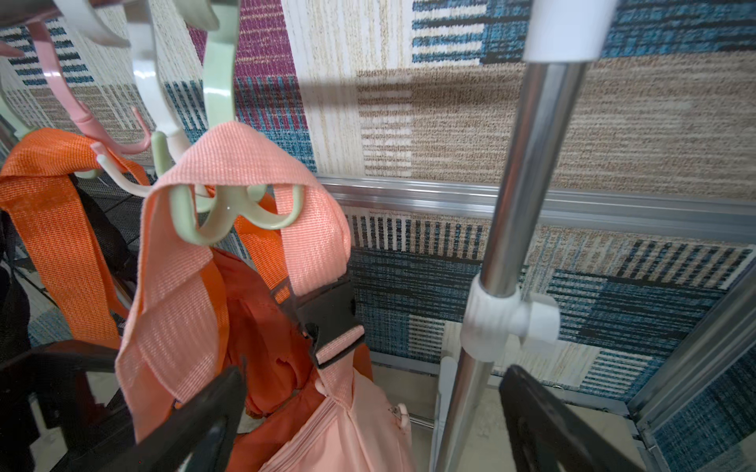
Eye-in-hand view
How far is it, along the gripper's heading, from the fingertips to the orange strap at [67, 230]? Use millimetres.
137

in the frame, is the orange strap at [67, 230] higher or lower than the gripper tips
higher

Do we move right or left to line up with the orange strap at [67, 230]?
left

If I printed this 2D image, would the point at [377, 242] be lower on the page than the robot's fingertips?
no

